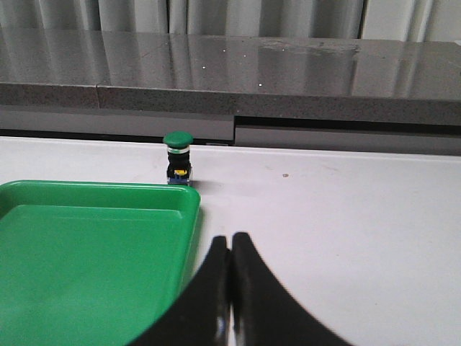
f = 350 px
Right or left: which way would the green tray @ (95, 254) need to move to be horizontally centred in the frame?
right
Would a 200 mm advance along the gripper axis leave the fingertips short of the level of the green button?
yes
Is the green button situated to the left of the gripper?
yes
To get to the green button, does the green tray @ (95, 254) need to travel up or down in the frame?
up
